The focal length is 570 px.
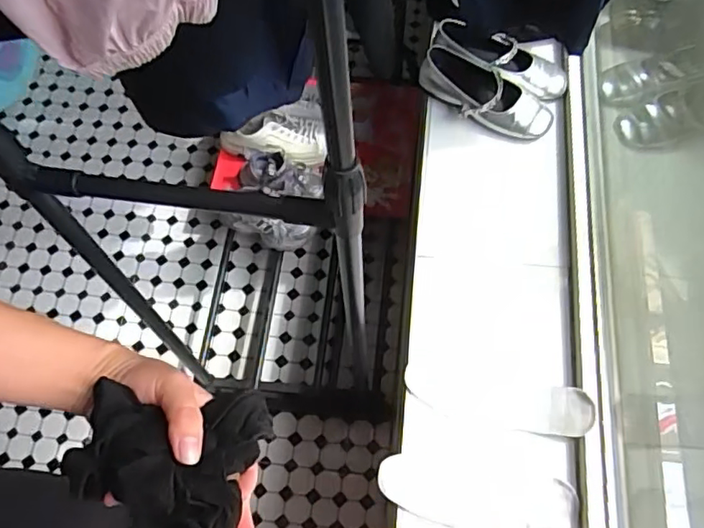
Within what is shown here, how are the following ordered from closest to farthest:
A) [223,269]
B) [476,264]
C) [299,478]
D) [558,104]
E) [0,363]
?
[0,363]
[476,264]
[558,104]
[299,478]
[223,269]

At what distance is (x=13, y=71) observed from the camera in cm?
133.4

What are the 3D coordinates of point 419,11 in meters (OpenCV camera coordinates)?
(0.185, -0.682, 1.585)

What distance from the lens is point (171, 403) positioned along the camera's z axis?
344 mm

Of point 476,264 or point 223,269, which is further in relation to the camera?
point 223,269

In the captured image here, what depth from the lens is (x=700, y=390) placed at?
2.488 ft

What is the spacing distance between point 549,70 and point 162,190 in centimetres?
74.8

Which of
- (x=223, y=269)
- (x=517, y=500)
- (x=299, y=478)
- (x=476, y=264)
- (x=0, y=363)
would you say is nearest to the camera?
(x=0, y=363)

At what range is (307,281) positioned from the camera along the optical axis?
124.5 cm

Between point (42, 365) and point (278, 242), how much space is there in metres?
0.80

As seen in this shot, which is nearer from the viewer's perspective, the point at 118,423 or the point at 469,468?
the point at 118,423

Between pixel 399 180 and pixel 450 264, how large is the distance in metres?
0.38

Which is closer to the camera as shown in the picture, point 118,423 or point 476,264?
point 118,423

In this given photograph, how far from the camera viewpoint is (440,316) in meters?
0.82

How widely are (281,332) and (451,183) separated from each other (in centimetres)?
48.5

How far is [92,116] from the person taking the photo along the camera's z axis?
57.96 inches

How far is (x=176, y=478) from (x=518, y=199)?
0.72m

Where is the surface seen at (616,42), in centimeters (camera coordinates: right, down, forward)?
(47.7, -39.8, 104.8)

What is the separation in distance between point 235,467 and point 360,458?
0.79m

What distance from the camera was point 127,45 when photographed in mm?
341

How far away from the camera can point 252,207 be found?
0.47 meters

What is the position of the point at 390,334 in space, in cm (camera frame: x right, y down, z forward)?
(8.0, 14.7, 117.7)

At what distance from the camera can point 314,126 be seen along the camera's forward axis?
4.049 feet
